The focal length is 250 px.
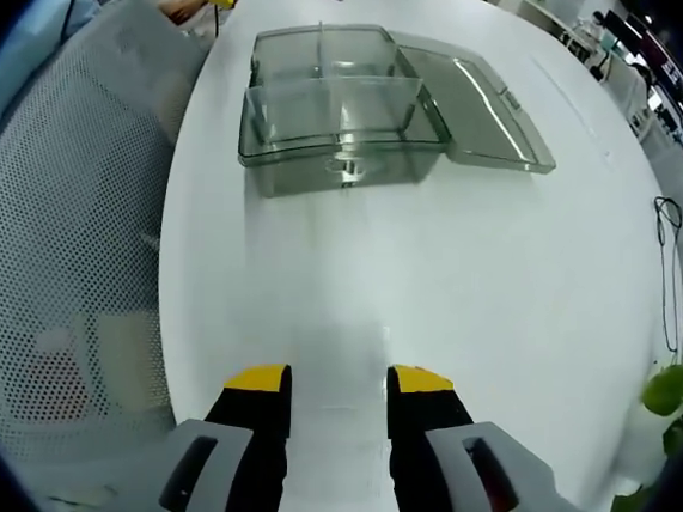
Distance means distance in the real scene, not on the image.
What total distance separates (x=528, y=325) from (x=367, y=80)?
194mm

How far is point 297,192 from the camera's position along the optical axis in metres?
0.154

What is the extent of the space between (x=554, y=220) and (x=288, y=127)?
233 millimetres

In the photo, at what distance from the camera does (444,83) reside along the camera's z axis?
6.49 inches

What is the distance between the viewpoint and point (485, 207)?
162 millimetres

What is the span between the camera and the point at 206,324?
133 millimetres

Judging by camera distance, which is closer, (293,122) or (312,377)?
(312,377)

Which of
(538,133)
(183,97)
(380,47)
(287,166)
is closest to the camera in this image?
(287,166)

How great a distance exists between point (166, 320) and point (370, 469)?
0.518 feet

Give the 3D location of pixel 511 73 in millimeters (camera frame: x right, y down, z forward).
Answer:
(246, -263, 231)

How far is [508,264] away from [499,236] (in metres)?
0.022

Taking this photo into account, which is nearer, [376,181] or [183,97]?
[376,181]

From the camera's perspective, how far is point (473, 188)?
0.166 meters

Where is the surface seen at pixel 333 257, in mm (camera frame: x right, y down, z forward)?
(-5, 1, 147)

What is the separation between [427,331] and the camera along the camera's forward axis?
137mm

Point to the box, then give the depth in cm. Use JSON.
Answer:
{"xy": [340, 116], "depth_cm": 16.1}

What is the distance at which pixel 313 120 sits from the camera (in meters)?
0.159

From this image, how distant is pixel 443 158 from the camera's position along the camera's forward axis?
172 mm

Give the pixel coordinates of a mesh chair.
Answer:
(63, 201)
